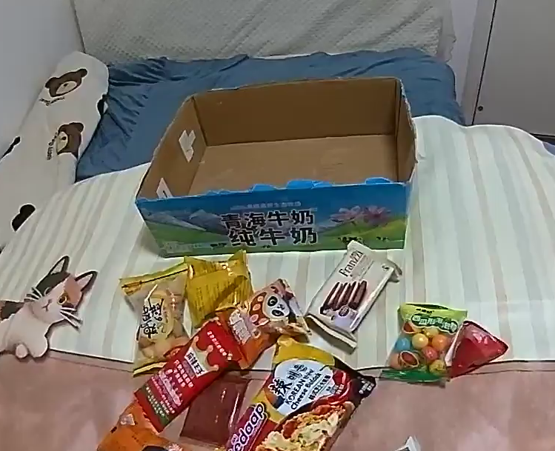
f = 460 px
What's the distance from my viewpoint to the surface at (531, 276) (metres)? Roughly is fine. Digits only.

0.50

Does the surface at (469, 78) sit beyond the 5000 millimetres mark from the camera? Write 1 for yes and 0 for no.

0

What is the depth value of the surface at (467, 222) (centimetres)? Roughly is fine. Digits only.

58

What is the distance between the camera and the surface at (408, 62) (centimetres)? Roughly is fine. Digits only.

183

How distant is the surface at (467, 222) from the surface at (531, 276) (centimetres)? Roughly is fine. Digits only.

12

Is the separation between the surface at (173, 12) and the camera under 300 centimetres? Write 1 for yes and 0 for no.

1

